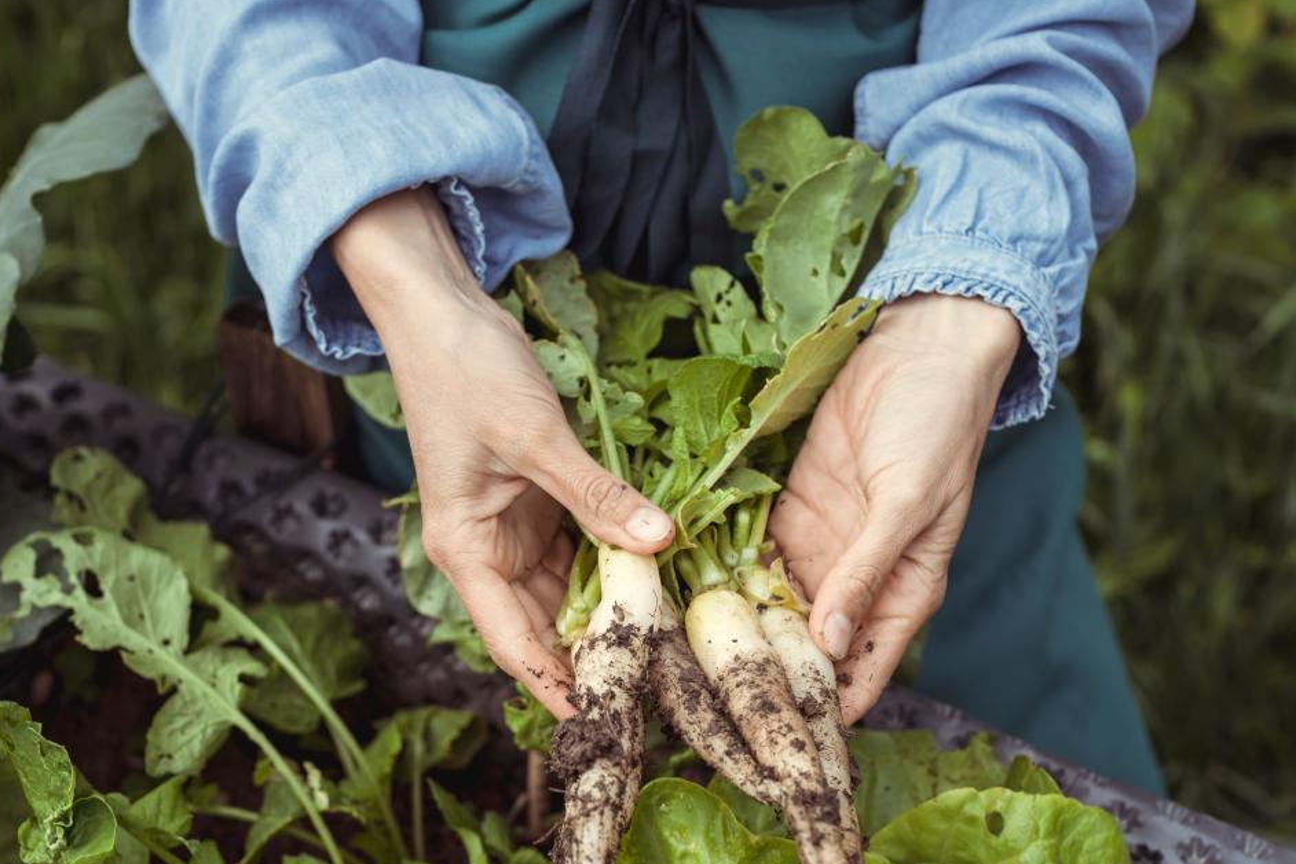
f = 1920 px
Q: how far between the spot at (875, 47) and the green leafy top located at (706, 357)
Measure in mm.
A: 154 mm
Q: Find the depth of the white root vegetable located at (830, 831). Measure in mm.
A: 582 mm
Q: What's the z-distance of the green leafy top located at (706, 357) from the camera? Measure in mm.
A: 649 mm
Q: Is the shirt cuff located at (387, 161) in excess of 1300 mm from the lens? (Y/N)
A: N
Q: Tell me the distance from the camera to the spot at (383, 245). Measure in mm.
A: 640 mm
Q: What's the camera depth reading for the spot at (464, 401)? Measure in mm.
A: 623 mm
